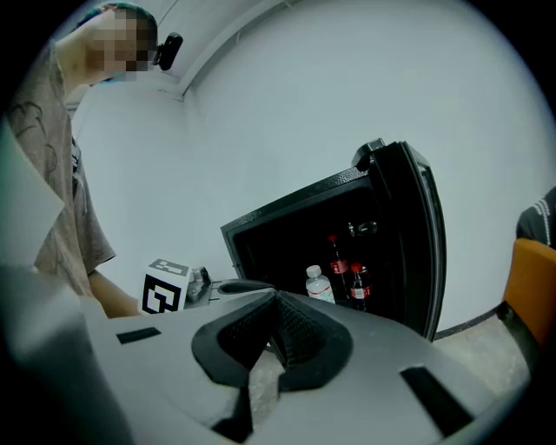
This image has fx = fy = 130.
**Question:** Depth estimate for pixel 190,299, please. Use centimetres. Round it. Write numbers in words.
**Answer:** Thirteen centimetres.

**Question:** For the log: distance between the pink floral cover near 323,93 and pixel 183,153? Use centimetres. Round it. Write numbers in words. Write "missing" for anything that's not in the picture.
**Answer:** missing

